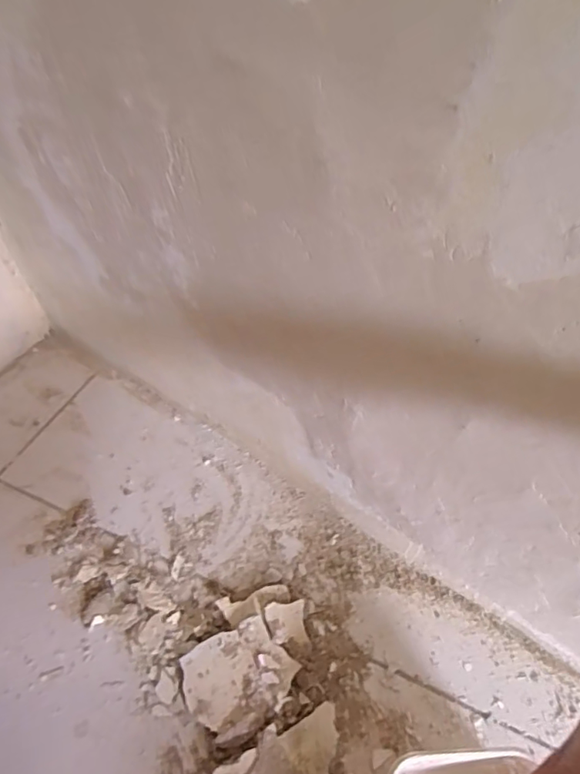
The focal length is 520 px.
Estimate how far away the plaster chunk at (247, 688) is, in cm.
53.0
